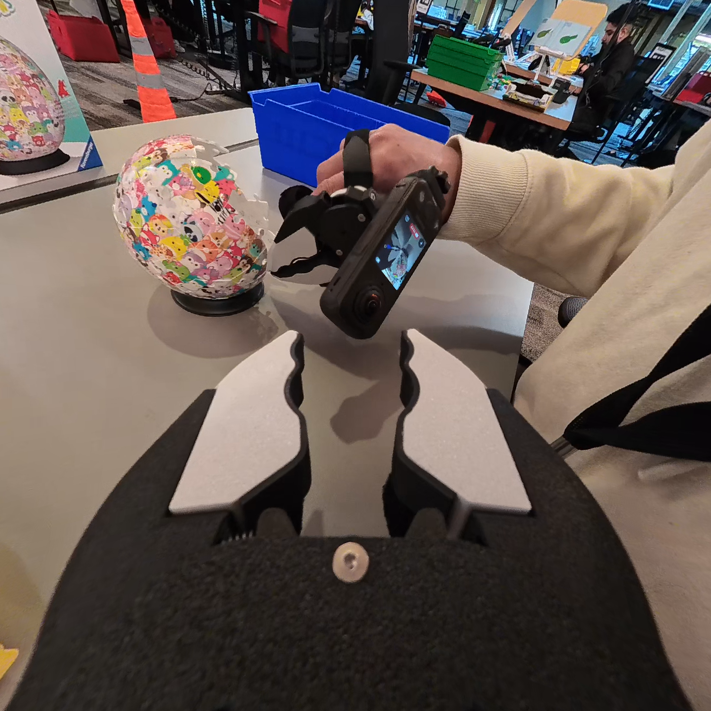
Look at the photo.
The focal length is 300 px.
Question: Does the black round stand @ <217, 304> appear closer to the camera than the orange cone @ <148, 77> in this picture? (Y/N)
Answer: Y

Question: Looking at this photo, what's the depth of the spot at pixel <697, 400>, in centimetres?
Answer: 15.8cm

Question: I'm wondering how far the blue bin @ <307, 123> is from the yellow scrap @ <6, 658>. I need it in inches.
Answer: 22.5in

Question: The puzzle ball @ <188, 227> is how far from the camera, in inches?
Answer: 8.4in

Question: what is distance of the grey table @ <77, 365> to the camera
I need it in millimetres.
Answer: 237mm

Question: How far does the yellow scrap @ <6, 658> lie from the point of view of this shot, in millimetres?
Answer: 120mm

